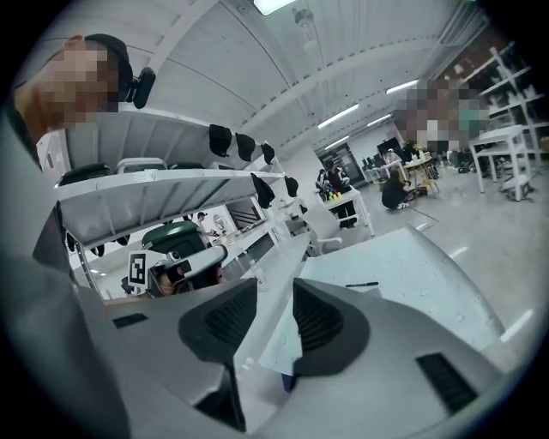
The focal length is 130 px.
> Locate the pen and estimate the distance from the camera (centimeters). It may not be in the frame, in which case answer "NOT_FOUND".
(x=368, y=284), 43 centimetres
